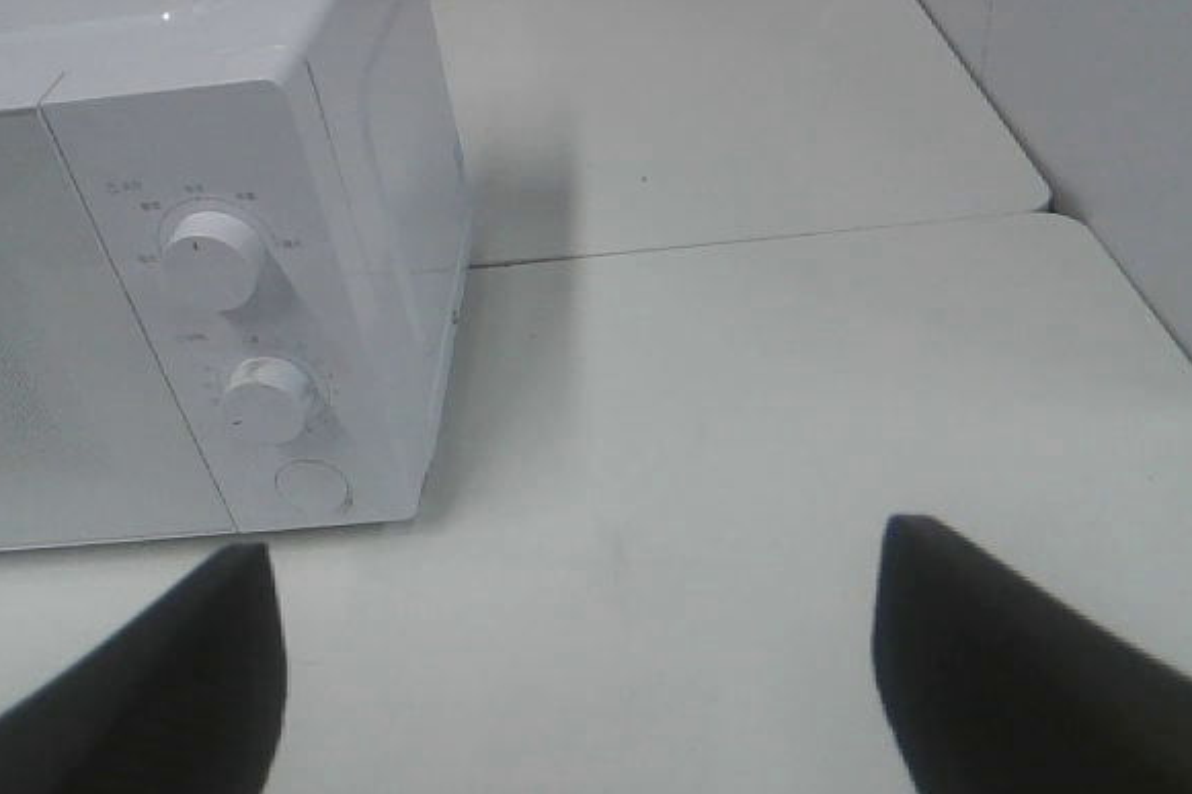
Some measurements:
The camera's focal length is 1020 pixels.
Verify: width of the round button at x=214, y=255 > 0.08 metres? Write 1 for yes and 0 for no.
0
